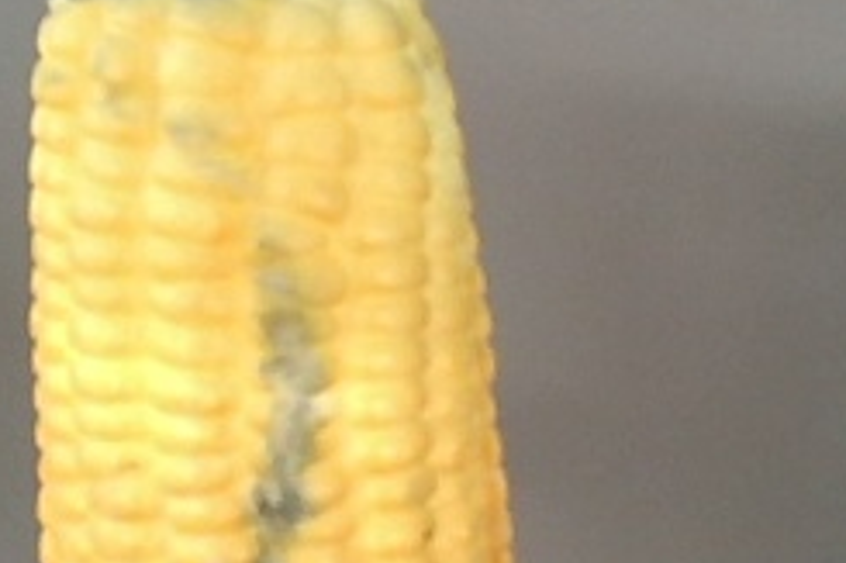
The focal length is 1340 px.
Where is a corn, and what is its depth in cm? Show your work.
Position in the image: (271, 464)
Edges: (46, 562), (507, 517)
Size in pixels = √((507 − 46)² + (562 − 517)²) = 463 px
Actual size ≈ 4.3 cm
Depth = focal length × actual size ÷ size in pixels = 1340 × 4.3 ÷ 463 = 12.4 cm
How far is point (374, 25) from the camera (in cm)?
11.4
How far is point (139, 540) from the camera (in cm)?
11.5
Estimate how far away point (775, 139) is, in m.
0.40
